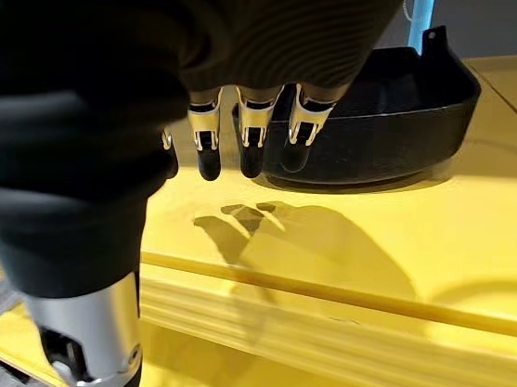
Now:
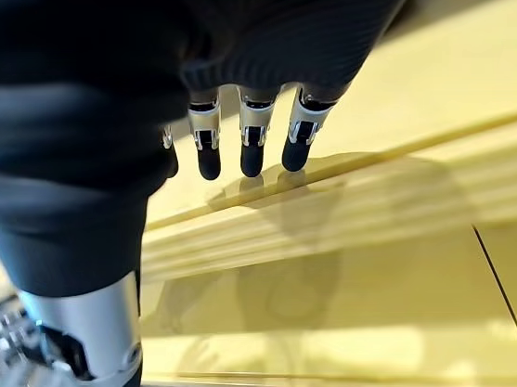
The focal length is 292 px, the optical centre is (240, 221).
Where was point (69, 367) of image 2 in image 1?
on the gripper
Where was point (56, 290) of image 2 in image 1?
on the gripper
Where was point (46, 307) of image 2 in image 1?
on the gripper
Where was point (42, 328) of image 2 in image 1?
on the gripper
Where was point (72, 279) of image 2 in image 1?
on the gripper
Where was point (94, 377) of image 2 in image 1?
on the gripper
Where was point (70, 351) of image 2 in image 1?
on the gripper
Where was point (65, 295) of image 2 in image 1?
on the gripper
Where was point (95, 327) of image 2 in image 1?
on the gripper
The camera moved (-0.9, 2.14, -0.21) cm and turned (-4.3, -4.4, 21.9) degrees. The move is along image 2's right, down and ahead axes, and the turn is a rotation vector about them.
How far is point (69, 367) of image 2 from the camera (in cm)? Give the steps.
Match in image 1: it moves with the camera, so can't triangulate
Estimated depth ≈ 8.0 cm
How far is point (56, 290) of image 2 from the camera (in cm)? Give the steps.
Match in image 1: it moves with the camera, so can't triangulate
Estimated depth ≈ 6.7 cm
